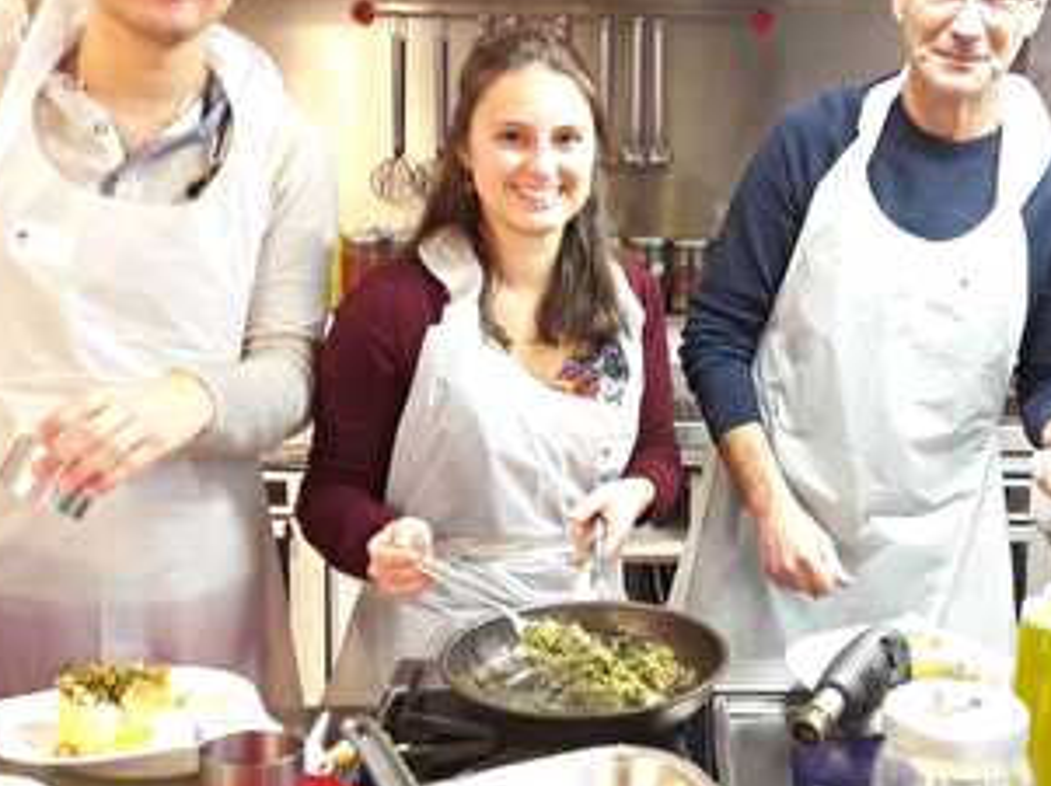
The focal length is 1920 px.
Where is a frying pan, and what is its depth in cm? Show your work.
Pixel: (637, 620)
Edge pixels: (445, 679), (724, 665)
Span in the image = sqrt((724 - 445)**2 + (679 - 665)**2) = 279 px
Actual span ~ 26.5 cm
Distance = focal length * actual span / span in the image = 1920 * 26.5 / 279 = 182.4 cm
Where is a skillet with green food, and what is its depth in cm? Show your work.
Pixel: (584, 672)
Edge pixels: (441, 672), (724, 665)
Span in the image = sqrt((724 - 441)**2 + (672 - 665)**2) = 283 px
Actual span ~ 26.6 cm
Distance = focal length * actual span / span in the image = 1920 * 26.6 / 283 = 180.5 cm
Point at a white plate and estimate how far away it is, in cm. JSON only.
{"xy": [141, 763], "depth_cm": 174.6}
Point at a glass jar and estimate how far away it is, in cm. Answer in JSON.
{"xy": [954, 780], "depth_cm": 144.3}
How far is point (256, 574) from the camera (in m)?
2.391
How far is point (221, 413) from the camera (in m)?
2.152
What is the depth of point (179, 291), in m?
2.251
